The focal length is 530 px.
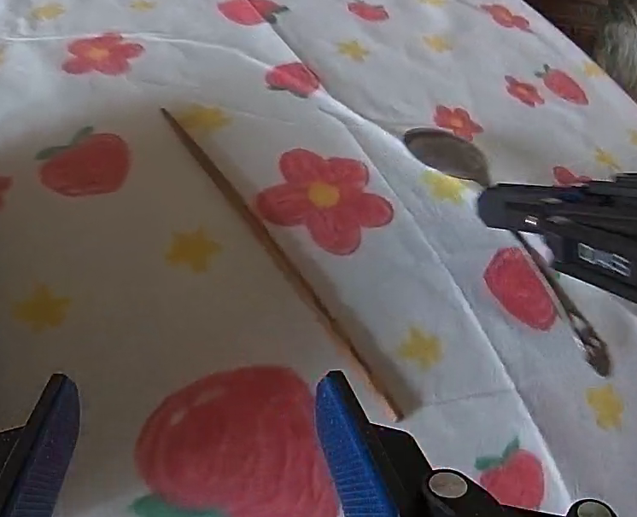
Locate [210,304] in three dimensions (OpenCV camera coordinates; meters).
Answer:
(-0.046, 0.020, 0.220)

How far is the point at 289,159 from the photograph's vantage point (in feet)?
0.916

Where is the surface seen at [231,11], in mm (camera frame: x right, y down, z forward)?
(-59, -188, 365)

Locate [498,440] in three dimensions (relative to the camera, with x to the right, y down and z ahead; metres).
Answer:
(0.081, 0.077, 0.209)

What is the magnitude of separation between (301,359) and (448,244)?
103 millimetres

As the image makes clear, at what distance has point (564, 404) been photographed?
0.226 metres

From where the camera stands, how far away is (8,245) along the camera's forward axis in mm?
213

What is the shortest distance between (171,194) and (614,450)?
25.6 cm

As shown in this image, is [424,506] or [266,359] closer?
[424,506]

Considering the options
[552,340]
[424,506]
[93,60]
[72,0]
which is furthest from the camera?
[72,0]

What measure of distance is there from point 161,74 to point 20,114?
92mm

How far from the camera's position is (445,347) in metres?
0.231

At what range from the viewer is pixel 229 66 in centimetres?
32.1

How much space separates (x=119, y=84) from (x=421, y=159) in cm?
18.8

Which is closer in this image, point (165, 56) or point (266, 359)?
point (266, 359)

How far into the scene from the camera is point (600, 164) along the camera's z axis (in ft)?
1.135

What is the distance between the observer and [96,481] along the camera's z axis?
166 millimetres

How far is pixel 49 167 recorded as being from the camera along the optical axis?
0.245 meters

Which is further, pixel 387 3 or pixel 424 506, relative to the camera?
pixel 387 3

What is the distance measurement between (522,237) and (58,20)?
0.350 m

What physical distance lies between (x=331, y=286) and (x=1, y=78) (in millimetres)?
249

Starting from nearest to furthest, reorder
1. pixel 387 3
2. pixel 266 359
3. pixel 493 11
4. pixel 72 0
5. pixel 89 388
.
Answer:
pixel 89 388 → pixel 266 359 → pixel 72 0 → pixel 387 3 → pixel 493 11

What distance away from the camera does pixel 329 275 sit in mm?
240
